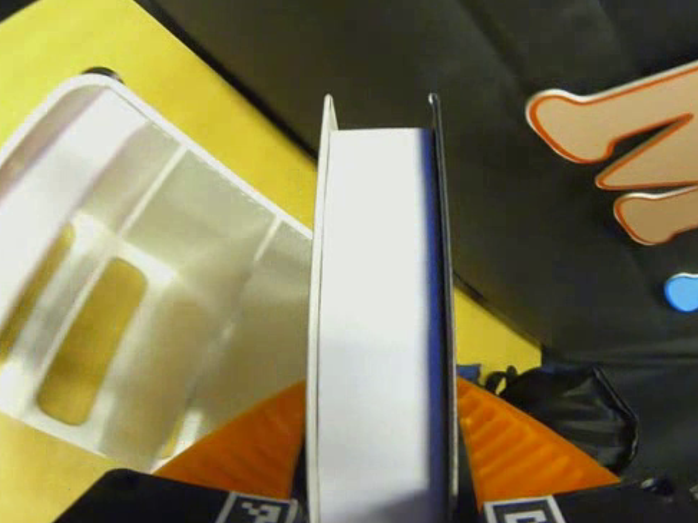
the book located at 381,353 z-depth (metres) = 0.114
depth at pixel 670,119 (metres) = 0.320
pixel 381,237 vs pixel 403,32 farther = pixel 403,32
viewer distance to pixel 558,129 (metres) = 0.370
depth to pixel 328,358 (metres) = 0.114
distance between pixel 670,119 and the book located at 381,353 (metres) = 0.383
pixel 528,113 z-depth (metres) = 0.367
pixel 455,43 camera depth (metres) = 0.331
